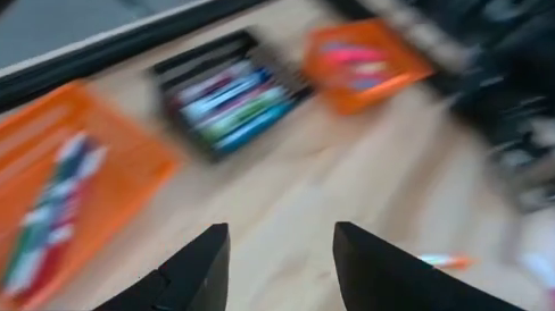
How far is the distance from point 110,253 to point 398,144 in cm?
38.1

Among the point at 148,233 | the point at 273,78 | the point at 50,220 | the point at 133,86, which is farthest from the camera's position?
the point at 273,78

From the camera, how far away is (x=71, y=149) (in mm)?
301

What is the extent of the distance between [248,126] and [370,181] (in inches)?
6.52

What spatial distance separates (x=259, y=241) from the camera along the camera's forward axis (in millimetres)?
340

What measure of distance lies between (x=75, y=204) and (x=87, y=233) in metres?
0.02

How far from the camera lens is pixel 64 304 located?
0.812ft

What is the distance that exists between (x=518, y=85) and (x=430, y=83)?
0.12m

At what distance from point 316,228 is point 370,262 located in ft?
0.97

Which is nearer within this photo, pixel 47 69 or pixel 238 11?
pixel 47 69

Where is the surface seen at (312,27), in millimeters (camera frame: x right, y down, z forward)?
(52, -198, 588)

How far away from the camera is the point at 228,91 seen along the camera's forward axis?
0.39 meters

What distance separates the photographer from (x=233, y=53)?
1.428 feet

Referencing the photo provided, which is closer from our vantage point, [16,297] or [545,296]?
[16,297]

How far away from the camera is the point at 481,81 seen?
595mm

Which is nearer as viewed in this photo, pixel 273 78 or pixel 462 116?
pixel 273 78

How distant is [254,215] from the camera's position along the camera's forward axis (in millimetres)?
355

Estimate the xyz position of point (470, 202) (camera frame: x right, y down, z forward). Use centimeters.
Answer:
(25.1, 6.2, 49.4)

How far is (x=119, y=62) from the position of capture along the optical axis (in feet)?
1.30

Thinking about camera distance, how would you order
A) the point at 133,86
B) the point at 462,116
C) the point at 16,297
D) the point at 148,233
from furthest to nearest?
the point at 462,116 > the point at 133,86 > the point at 148,233 > the point at 16,297

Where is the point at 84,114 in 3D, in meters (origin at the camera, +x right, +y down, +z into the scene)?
(-0.165, -0.036, 0.305)

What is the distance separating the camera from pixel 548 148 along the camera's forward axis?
1.747ft

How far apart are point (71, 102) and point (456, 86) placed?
1.869 feet
